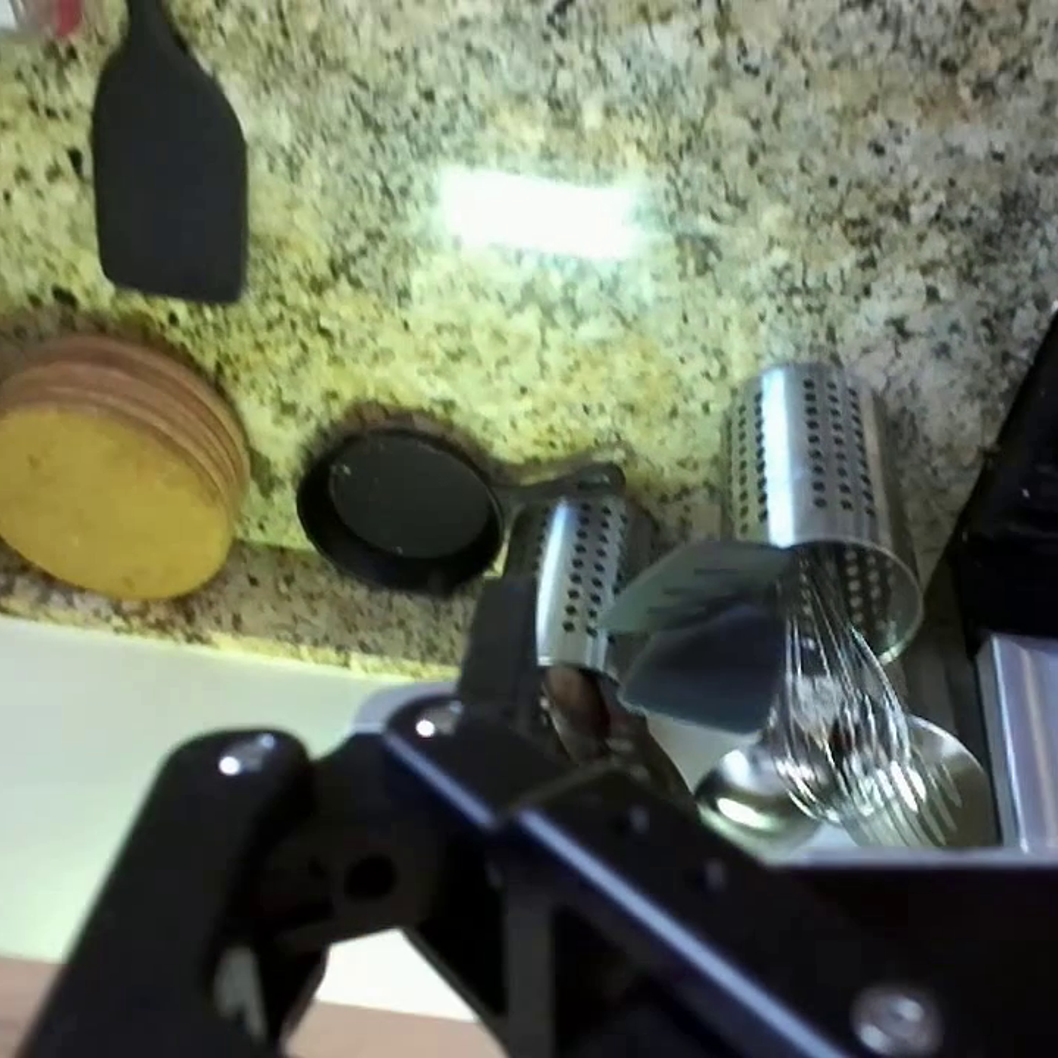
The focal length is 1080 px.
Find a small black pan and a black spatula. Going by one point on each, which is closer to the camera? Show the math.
Small black pan: at (407, 516), depth: about 84.8 cm
Black spatula: at (165, 127), depth: about 65.5 cm
Depths: 65.5 < 84.8
Closer: black spatula
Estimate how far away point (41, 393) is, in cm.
71.9
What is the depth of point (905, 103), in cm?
62.6
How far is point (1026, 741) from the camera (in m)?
0.685
